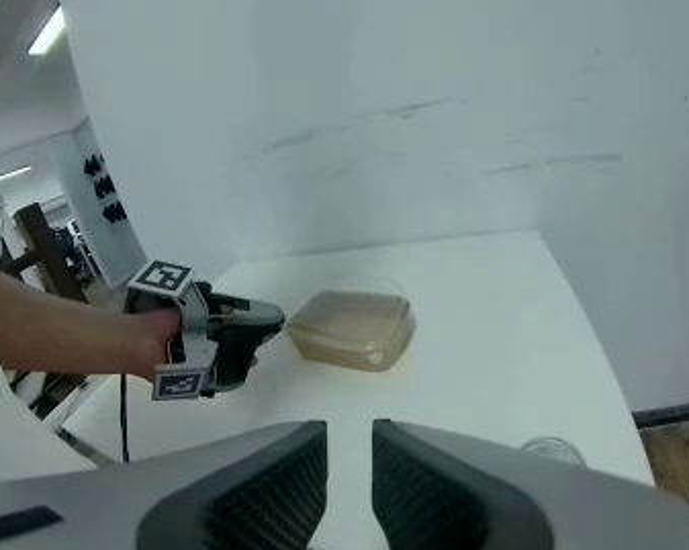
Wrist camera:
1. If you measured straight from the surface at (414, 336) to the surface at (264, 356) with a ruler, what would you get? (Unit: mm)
Approximately 232 millimeters.
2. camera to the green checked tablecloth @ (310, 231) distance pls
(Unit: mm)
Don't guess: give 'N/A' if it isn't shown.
N/A
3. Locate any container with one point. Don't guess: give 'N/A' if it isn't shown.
(352, 326)
